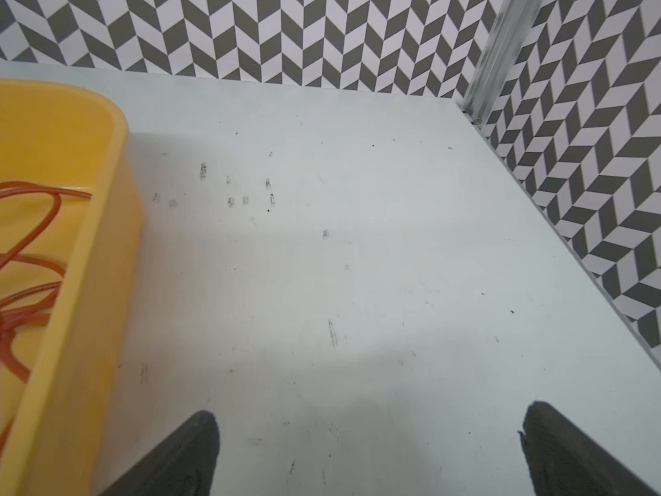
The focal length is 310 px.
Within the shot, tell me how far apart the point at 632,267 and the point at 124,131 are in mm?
422

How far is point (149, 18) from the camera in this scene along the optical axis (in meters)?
0.351

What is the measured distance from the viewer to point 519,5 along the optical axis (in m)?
0.355

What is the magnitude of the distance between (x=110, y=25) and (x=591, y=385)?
53.4 centimetres

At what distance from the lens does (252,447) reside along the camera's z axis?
0.150 meters

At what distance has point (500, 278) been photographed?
23.5 centimetres

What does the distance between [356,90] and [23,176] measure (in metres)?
0.356

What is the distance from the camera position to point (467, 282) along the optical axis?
228mm

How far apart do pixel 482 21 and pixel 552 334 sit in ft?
1.255

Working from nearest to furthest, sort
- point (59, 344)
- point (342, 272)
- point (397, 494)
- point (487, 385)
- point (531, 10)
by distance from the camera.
point (59, 344) → point (397, 494) → point (487, 385) → point (342, 272) → point (531, 10)

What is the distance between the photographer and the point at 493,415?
0.538ft

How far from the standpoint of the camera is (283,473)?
144mm

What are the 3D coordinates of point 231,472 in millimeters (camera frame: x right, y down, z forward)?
(-46, 98, 144)

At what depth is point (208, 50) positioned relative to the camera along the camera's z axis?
376 mm

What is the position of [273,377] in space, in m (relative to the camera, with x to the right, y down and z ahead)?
(-0.031, 0.069, 0.173)

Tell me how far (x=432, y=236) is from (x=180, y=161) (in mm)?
247

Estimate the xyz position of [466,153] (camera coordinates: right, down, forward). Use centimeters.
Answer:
(17.1, -11.0, 36.5)

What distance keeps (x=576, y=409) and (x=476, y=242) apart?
0.133m

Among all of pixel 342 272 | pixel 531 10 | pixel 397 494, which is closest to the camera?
pixel 397 494

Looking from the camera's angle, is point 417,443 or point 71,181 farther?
point 71,181

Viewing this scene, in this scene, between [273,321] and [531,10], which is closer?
[273,321]

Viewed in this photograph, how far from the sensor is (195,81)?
39.2 centimetres

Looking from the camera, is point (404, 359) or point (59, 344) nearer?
point (59, 344)
